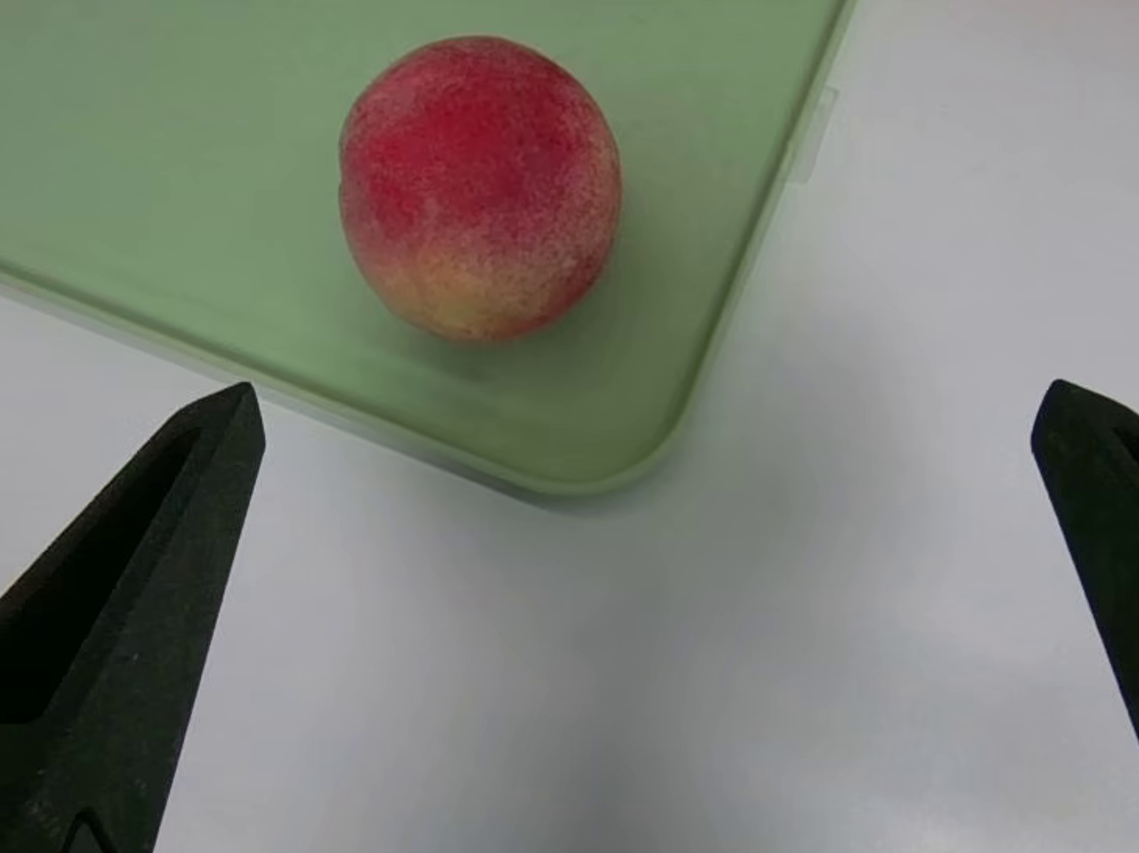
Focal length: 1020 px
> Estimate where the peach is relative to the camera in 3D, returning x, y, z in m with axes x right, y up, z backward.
(-0.018, 0.073, -0.228)
